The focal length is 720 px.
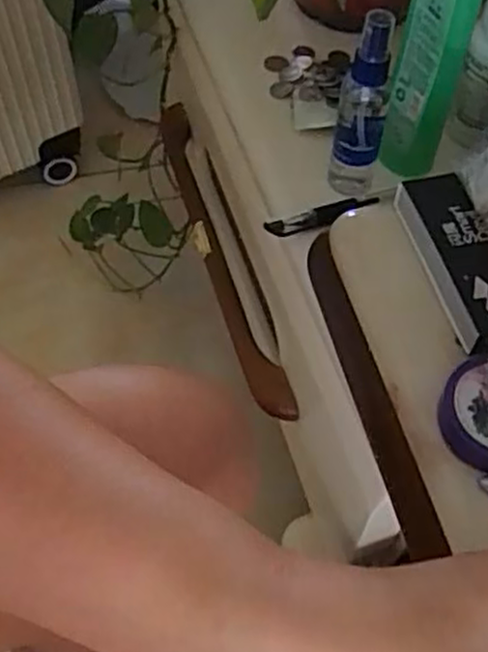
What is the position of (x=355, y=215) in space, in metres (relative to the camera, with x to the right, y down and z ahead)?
(0.065, -0.065, 0.417)

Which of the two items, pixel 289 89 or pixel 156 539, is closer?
pixel 156 539

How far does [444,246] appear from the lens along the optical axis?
37.0cm

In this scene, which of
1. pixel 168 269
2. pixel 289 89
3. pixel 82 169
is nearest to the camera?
pixel 289 89

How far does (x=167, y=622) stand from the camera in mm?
231

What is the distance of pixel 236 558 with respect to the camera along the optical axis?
231 millimetres

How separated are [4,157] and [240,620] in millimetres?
848

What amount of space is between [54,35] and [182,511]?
0.77 m

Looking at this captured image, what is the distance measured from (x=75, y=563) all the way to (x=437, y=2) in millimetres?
366

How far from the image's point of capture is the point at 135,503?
0.25m

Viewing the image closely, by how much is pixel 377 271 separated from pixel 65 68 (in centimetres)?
66.6

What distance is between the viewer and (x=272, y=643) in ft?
0.69

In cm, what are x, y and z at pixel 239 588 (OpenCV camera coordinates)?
(-0.1, 7.8, 22.2)

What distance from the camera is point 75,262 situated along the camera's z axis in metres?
0.95

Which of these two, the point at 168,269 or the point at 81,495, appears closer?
the point at 81,495

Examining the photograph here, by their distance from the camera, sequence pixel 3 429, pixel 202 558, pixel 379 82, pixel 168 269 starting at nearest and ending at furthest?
pixel 202 558 → pixel 3 429 → pixel 379 82 → pixel 168 269

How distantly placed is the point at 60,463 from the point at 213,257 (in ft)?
1.31

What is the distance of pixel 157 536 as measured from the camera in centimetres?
24.0

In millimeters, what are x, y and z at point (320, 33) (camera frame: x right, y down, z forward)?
(65, -249, 599)

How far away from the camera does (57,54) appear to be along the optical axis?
2.906 feet

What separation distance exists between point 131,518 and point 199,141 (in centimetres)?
54.8

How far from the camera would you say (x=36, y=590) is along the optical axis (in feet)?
0.83

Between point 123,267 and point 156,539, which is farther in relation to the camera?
point 123,267
